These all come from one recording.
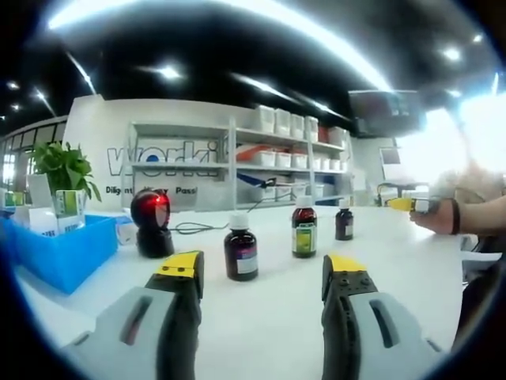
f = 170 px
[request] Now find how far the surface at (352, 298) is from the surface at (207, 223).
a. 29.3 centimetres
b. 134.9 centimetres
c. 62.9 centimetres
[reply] c
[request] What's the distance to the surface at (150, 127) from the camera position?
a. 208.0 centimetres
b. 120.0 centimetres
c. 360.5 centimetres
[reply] b
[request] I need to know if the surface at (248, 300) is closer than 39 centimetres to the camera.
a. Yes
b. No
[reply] a
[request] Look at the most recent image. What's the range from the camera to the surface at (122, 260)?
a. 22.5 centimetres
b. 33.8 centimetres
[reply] a
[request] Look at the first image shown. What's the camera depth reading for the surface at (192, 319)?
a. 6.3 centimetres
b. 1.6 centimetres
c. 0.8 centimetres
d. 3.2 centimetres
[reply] a
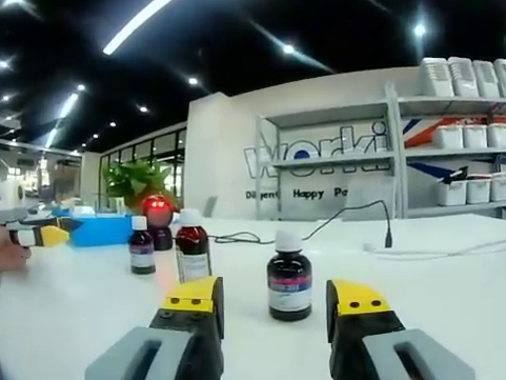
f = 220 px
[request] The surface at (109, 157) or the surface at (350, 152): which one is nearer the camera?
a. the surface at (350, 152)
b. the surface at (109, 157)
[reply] a
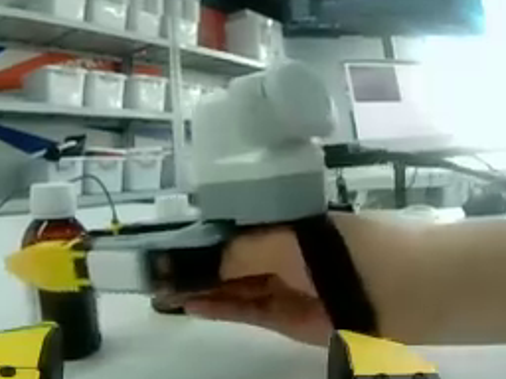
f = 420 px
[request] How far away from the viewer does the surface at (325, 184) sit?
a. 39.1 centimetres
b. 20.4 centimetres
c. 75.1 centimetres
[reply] b
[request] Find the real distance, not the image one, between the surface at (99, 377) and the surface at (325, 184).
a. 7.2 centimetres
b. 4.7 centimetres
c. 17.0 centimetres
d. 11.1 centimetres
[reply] c
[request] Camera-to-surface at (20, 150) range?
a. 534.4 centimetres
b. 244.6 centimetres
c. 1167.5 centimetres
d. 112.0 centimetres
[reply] b
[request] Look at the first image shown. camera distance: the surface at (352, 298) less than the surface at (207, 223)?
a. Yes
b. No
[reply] a
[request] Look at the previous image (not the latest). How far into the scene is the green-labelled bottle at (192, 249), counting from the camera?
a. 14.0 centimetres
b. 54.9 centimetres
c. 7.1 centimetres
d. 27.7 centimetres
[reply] d
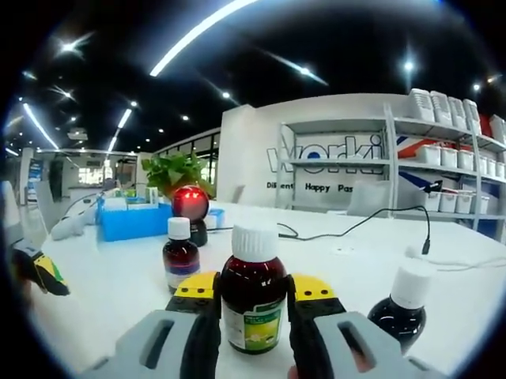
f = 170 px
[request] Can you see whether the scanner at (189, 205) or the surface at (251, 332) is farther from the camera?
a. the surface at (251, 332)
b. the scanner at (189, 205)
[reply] b
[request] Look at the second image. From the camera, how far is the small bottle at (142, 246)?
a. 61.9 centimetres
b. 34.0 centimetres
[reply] b
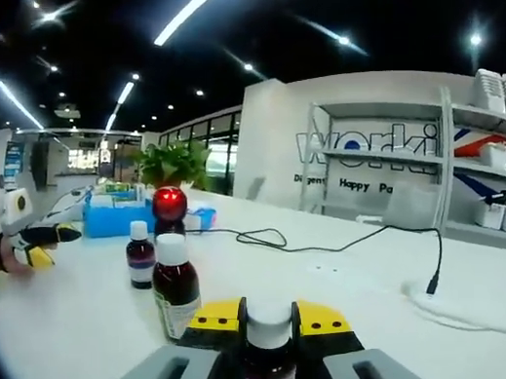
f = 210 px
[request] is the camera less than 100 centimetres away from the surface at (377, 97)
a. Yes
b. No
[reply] b
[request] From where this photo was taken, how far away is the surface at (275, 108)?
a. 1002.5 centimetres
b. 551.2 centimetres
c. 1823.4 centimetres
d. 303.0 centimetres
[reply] d
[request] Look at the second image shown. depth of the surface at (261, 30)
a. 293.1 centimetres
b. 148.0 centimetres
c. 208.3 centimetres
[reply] c
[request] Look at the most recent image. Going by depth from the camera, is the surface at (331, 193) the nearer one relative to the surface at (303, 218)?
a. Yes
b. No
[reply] b
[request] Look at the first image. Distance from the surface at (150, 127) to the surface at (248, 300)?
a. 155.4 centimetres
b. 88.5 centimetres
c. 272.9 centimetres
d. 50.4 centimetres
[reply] a
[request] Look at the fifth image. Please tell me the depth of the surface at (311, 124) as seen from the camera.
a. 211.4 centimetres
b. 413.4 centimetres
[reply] a
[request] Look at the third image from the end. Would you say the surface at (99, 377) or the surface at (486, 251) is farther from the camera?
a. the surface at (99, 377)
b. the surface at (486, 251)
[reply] a
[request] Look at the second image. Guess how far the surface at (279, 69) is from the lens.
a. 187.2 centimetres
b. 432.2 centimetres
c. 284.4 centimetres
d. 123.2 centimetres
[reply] c
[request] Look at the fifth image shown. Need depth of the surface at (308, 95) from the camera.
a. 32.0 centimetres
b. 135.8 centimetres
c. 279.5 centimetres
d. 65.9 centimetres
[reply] c
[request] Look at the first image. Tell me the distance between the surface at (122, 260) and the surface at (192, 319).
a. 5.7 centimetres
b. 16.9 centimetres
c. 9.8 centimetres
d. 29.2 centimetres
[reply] d
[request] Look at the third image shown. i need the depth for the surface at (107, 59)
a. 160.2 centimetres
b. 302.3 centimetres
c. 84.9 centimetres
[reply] b
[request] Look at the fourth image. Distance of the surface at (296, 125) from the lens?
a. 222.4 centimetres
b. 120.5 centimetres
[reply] a
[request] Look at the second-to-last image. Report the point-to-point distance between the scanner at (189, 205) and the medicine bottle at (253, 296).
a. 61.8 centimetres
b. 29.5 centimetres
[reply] b
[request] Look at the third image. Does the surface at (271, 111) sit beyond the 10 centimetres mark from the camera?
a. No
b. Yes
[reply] b
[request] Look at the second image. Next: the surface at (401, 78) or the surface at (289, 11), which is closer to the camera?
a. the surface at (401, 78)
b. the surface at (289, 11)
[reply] b
